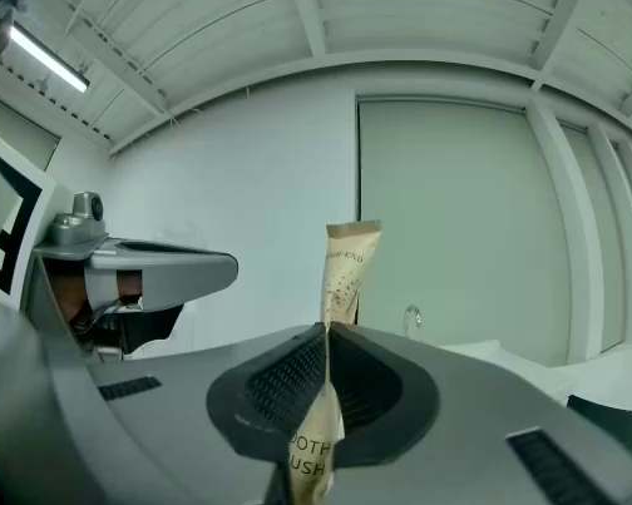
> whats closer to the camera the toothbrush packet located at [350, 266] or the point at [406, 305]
The toothbrush packet located at [350, 266]
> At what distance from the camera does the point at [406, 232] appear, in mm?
970 millimeters
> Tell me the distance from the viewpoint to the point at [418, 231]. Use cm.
95 centimeters
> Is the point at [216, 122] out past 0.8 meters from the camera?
Yes
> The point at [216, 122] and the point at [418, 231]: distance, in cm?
178 centimeters
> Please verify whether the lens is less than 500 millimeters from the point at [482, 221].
No
